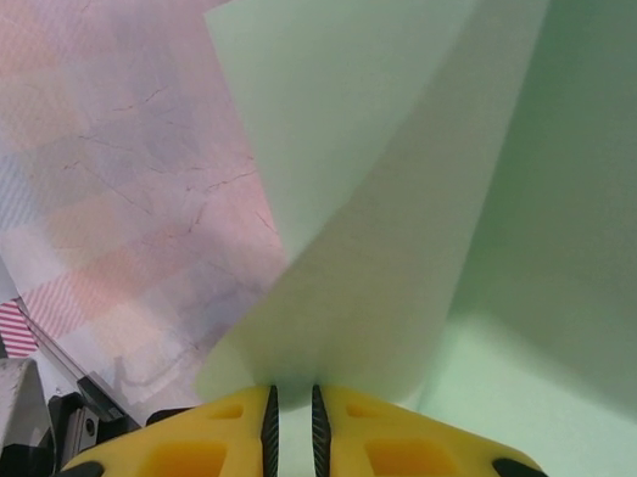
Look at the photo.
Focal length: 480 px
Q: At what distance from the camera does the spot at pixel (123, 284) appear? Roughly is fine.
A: 0.25 meters
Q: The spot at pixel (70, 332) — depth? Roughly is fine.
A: 0.42 meters
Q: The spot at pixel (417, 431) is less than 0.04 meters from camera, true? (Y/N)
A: N
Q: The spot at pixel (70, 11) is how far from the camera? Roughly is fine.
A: 0.16 meters
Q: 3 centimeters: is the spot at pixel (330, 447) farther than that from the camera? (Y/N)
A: Y
